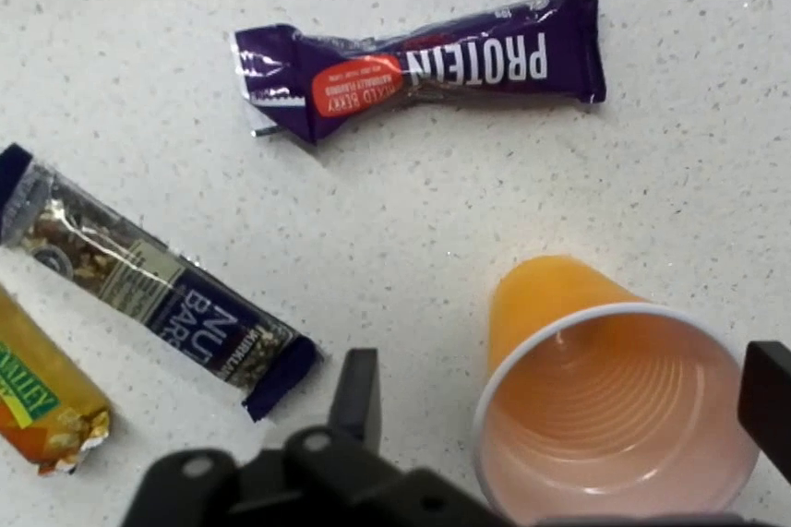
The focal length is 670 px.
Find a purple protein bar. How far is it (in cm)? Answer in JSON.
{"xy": [521, 48], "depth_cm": 26.4}
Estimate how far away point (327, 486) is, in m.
0.101
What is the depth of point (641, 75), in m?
0.291
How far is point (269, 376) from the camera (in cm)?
31.9
